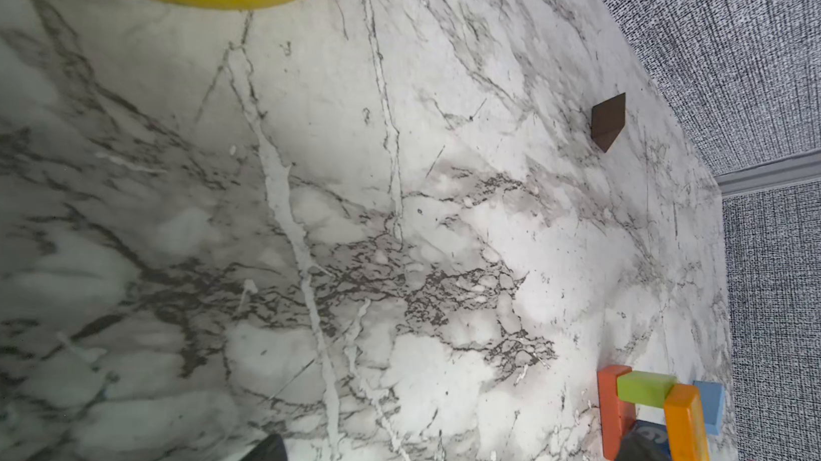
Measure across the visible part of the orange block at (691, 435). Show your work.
Physical size: about 2.3 cm
Opposite edges: (668, 439), (705, 434)
Size in pixels = sqrt((705 - 668)^2 + (439 - 434)^2) = 37 px
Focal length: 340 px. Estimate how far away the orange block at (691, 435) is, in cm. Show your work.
Depth = focal length * physical size / size in pixels = 340 * 2.3 / 37 = 21.1 cm
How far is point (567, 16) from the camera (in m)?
0.274
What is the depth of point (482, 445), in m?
0.169
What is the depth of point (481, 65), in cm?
19.5
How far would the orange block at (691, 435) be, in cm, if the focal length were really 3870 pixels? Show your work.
Depth = focal length * physical size / size in pixels = 3870 * 2.3 / 37 = 240.6 cm
